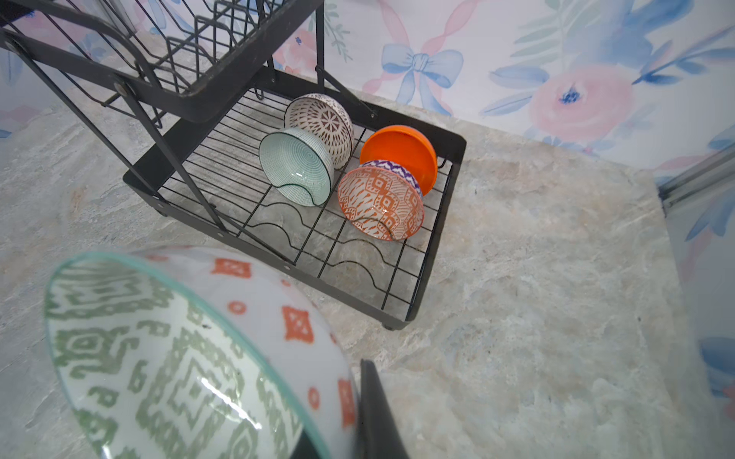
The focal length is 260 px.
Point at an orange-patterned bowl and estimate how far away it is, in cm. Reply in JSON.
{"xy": [380, 203], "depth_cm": 38.4}
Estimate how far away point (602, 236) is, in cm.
40.4
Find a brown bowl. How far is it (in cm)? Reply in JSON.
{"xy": [322, 123], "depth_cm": 35.7}
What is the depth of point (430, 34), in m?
0.42
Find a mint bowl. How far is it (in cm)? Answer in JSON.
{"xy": [296, 166], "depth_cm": 39.2}
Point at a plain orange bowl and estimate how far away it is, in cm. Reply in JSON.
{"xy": [401, 155], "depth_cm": 37.0}
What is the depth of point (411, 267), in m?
0.36
